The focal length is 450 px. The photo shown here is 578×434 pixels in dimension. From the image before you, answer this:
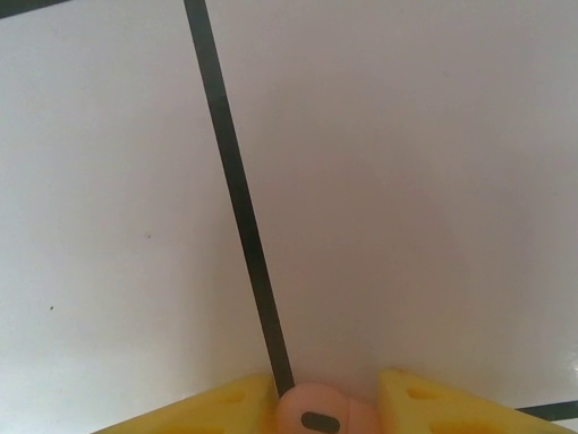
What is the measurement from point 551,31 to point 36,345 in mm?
121

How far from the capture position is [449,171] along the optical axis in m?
0.082

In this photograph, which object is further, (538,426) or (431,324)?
(431,324)

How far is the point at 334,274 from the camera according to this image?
0.088 m

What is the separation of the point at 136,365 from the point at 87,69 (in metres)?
0.062

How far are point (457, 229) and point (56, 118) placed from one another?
8.1 cm

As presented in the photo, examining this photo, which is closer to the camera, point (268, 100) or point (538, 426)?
point (538, 426)

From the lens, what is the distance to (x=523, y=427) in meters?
0.063

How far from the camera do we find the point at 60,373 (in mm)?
101

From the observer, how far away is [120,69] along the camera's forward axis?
88mm

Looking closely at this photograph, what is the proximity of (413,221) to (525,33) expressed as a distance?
1.50 inches

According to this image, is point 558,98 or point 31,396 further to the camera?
point 31,396

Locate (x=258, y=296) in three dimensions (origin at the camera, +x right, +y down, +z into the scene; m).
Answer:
(-0.006, 0.016, 0.091)

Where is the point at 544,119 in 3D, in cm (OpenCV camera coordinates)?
(4.6, -1.8, 7.8)

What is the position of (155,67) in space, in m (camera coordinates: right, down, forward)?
(-0.025, -0.028, 0.086)

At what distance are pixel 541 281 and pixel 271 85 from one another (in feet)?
0.208

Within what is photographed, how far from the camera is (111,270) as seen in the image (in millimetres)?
95

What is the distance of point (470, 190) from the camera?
0.269 ft

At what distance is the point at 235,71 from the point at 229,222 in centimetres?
2.9

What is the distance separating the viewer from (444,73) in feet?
0.260

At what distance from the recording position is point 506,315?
0.085 m
